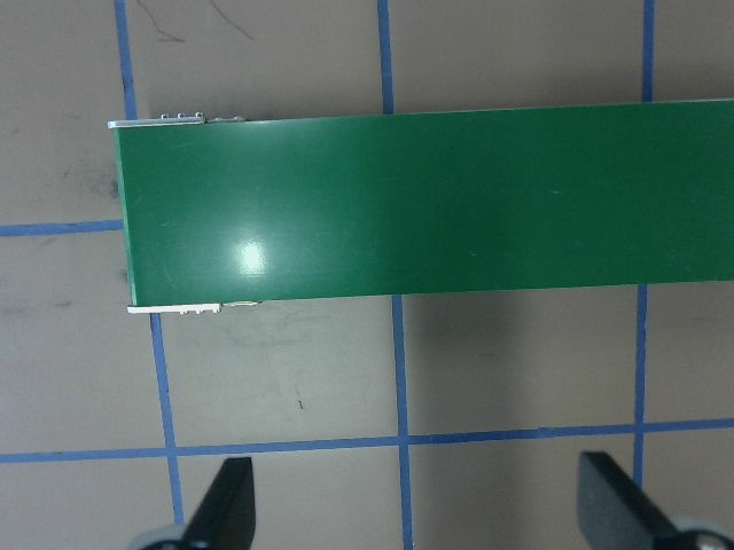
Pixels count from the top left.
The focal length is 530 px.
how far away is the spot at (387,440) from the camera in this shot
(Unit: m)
0.542

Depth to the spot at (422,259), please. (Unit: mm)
447

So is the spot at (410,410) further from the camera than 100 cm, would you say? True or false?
False

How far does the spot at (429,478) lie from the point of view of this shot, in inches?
21.6

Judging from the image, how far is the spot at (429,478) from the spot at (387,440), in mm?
60

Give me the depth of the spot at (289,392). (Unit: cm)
53.6

